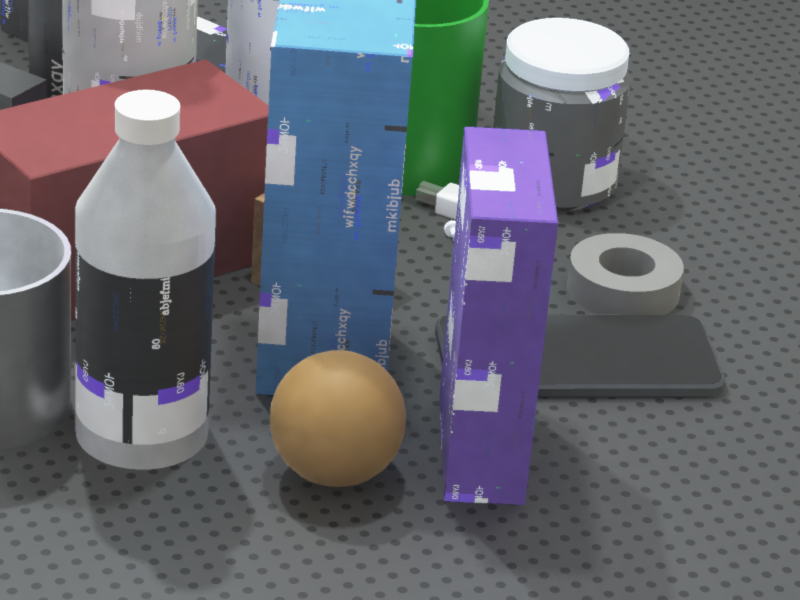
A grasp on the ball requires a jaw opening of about 0.07 m.
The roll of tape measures 0.06 m across.
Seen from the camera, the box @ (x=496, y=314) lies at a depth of 1.15 m.
